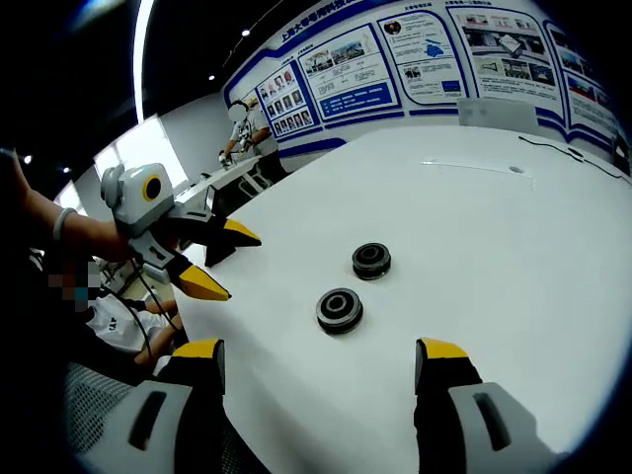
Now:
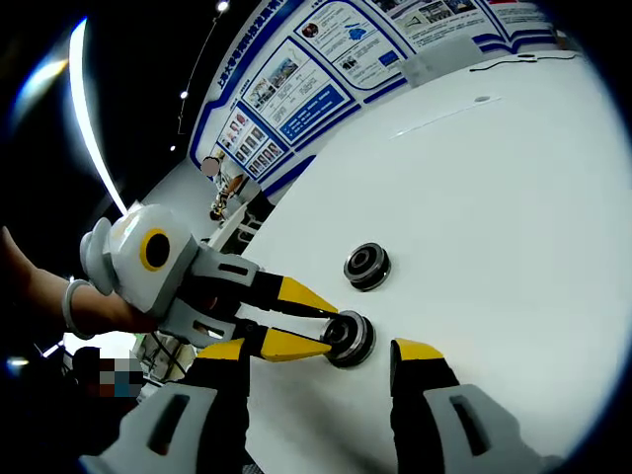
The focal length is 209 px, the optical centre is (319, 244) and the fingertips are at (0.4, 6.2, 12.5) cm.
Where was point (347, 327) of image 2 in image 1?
[345, 302]
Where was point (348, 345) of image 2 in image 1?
[340, 316]
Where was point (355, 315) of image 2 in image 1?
[354, 295]
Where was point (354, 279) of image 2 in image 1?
[358, 266]
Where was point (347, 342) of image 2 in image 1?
[340, 314]
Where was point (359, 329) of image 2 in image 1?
[354, 307]
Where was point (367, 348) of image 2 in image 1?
[354, 323]
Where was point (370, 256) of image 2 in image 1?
[379, 254]
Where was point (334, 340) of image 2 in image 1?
[330, 307]
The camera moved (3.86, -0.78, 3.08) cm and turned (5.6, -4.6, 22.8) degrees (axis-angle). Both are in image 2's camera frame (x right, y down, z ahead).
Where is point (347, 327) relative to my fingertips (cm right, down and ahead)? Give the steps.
Match in image 1: (345, 302)
Lens distortion: small
With the camera's turn undone = (345, 302) rotated by (-5.6, 4.6, -22.8) degrees = (389, 306)
Disparity in x = 389 - 347 = 42 px
Pixels from centre = 389 - 319 = 70 px
Depth = (focal length * move right - pixels from centre * move ahead) / disparity = (209 * 3.86 - 70 * 3.08) / 42 = (806.74 - 215.6) / 42 = 591.14 / 42 = 14.1 cm
Right of the camera ≈ 2.0 cm
Down from the camera ≈ 6.0 cm
Offset = (right, down, depth) - fingertips = (2.0, 6.0, 14.1) - (0.4, 6.2, 12.5) = (1.6, -0.2, 1.6) cm
Between the fingers? no
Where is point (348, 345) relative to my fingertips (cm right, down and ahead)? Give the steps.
Match in image 1: (340, 316)
Lens distortion: small
With the camera's turn undone = (340, 316) rotated by (-5.6, 4.6, -22.8) degrees = (390, 322)
Disparity in x = 390 - 348 = 42 px
Pixels from centre = 390 - 319 = 71 px
Depth = (focal length * move right - pixels from centre * move ahead) / disparity = (209 * 3.86 - 71 * 3.08) / 42 = (806.74 - 218.68) / 42 = 588.06 / 42 = 14.0 cm
Right of the camera ≈ 2.1 cm
Down from the camera ≈ 7.4 cm
Offset = (right, down, depth) - fingertips = (2.1, 7.4, 14.0) - (0.4, 6.2, 12.5) = (1.7, 1.2, 1.5) cm
Between the fingers? maybe
